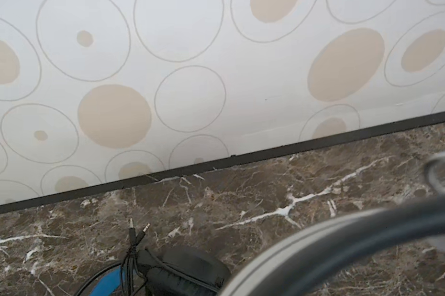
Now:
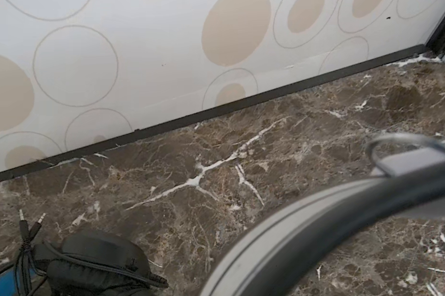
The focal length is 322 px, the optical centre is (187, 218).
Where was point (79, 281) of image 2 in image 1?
[175, 289]
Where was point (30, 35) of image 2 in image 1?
[157, 73]
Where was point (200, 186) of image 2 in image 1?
[289, 217]
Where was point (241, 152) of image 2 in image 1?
[335, 188]
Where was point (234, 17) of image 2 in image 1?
[343, 57]
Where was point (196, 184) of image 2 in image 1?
[286, 214]
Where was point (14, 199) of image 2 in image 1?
[123, 207]
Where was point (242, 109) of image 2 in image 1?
[341, 144]
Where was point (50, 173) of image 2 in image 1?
[154, 188]
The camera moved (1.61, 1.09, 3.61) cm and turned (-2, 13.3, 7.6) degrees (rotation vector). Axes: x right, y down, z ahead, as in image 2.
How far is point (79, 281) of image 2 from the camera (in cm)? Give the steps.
In image 1: (175, 289)
Lens distortion: small, but non-square pixels can throw off triangulation
Estimated depth ≈ 28.4 cm
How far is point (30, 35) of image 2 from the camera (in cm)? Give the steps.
In image 1: (157, 73)
Lens distortion: small, but non-square pixels can throw off triangulation
Estimated depth ≈ 35.5 cm
